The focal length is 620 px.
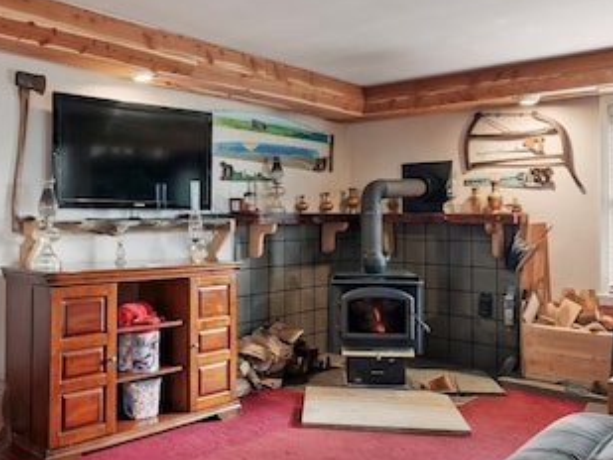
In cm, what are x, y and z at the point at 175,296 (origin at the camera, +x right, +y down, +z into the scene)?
(-80, 40, 371)

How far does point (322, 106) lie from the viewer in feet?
16.0

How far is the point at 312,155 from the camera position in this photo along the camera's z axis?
214 inches

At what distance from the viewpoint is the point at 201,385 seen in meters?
3.70

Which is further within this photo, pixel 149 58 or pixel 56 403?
pixel 149 58

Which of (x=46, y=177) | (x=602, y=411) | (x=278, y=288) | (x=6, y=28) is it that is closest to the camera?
(x=6, y=28)

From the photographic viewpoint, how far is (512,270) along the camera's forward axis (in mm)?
5007

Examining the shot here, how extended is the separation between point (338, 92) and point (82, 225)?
2367 millimetres

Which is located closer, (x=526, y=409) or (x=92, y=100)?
(x=92, y=100)

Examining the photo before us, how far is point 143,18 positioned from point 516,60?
101 inches

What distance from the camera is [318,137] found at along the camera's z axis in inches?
217

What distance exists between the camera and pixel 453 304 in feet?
17.5

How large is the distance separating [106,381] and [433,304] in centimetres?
311

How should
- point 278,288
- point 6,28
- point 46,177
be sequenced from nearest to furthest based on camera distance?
1. point 6,28
2. point 46,177
3. point 278,288

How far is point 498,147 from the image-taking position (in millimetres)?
5124

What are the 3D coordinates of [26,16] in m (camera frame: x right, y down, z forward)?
(-1.35, -1.03, 2.89)

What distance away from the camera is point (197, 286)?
3671mm

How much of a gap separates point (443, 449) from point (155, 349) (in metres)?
1.67

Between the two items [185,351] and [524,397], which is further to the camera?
[524,397]

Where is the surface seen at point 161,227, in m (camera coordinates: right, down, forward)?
(-0.98, -0.02, 4.10)

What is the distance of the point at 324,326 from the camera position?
5.53 meters

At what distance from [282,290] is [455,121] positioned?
6.53ft

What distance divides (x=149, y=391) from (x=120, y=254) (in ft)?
2.66
